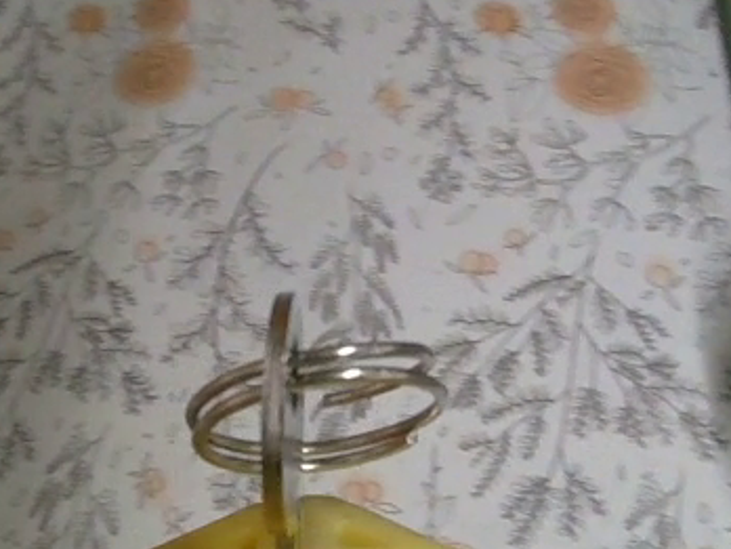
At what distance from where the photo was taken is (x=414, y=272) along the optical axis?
326mm

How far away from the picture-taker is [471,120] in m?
0.357

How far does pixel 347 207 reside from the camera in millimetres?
341

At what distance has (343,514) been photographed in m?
0.087

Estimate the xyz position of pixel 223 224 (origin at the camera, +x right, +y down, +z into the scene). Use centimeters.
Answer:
(-6.0, -2.1, 33.9)

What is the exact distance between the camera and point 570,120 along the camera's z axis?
355 mm

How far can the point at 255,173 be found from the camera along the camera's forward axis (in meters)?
0.351

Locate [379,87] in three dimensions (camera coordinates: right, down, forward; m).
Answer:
(0.006, -0.084, 0.369)

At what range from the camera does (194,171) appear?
0.353 m

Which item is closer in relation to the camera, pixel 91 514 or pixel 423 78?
pixel 91 514

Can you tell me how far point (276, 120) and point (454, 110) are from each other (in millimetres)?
79

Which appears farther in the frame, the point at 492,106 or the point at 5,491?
the point at 492,106

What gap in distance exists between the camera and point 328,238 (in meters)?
0.334

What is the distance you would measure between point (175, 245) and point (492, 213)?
5.14 inches

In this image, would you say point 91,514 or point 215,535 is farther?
point 91,514

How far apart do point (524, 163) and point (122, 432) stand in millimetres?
194

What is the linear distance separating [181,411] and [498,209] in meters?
0.148

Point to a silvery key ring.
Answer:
(328, 407)
